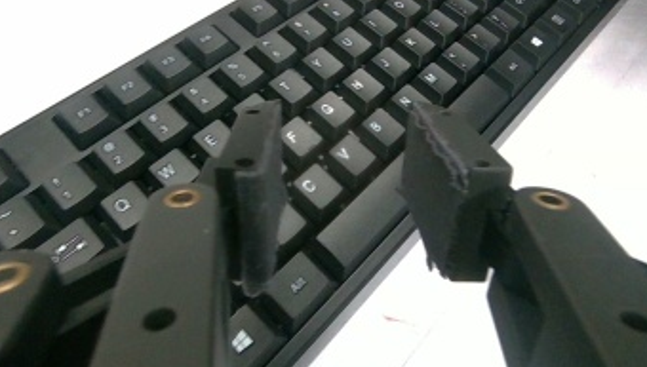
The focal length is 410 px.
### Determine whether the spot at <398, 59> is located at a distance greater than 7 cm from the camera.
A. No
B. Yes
B.

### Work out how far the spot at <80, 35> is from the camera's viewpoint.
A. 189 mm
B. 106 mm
A.

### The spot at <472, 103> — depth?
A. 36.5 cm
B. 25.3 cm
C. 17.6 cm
C.

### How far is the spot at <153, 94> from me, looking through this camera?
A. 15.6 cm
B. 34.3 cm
A.

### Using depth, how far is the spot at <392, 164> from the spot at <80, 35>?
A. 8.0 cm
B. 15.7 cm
B.

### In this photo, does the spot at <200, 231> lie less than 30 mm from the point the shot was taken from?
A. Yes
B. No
B.

